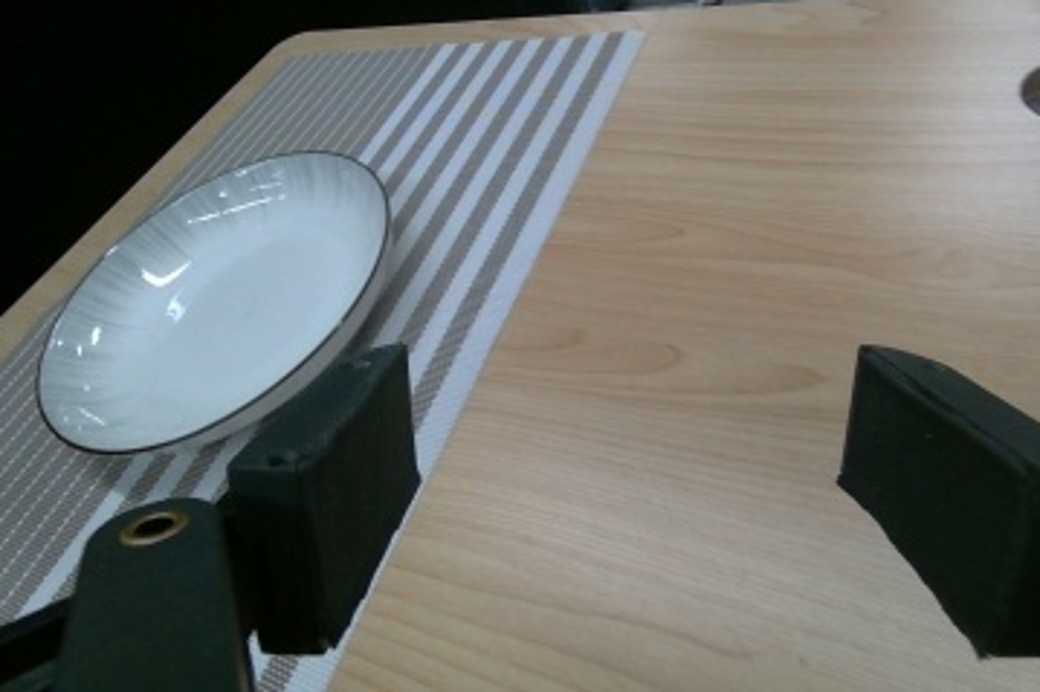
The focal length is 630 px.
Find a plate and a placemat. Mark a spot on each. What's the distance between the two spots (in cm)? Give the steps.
Plate: at (218, 308), depth ≈ 33.0 cm
Placemat: at (470, 120), depth ≈ 37.2 cm
Difference in the image plane ≈ 17.0 cm
Depth difference = 37.2 − 33.0 = 4.2 cm
Straight-line distance = √(difference in the image plane² + depth difference²) = √(17.0² + 4.2²) = 17.5 cm
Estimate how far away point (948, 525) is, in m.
0.07
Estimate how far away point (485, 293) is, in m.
0.28
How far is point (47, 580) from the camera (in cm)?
25.6
